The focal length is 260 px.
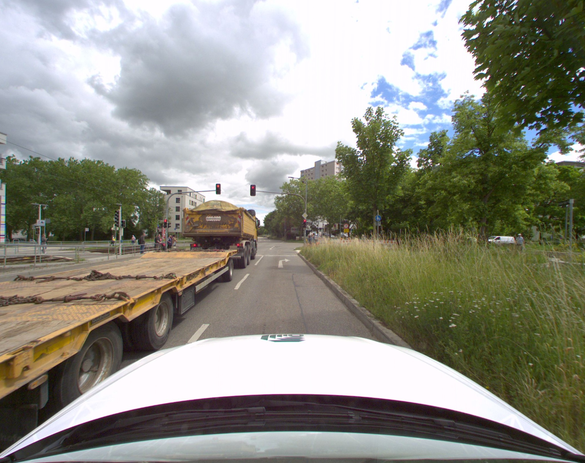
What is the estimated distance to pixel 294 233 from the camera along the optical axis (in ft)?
237

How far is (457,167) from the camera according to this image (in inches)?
755

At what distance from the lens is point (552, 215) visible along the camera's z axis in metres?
36.6

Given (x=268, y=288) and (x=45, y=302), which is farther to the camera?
(x=268, y=288)

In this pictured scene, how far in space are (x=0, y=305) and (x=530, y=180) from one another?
22792mm

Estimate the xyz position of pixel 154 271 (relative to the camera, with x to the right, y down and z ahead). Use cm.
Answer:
(-241, 69, 445)

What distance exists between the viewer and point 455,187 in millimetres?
17241

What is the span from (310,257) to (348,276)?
25.8ft

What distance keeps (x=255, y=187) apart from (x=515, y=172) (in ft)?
61.7

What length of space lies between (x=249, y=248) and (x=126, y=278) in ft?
32.1

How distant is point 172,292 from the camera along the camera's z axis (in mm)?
3986

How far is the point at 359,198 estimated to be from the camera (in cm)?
1213

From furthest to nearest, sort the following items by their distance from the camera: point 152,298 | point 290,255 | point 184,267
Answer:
point 290,255 → point 184,267 → point 152,298

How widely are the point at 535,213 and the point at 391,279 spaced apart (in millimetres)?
48306

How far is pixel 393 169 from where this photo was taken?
12.3m

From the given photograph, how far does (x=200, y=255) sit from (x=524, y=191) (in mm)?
19772

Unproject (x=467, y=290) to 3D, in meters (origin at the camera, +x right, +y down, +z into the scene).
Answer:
(2.49, 0.84, 3.88)

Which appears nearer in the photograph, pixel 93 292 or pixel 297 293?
pixel 93 292

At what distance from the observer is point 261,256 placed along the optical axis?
19.2 meters

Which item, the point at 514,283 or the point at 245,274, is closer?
the point at 514,283

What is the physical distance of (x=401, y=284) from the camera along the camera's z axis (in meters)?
4.96

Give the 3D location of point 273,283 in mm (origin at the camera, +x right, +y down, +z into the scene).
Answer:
(-655, 1648, 8457)

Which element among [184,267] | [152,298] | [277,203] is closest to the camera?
[152,298]
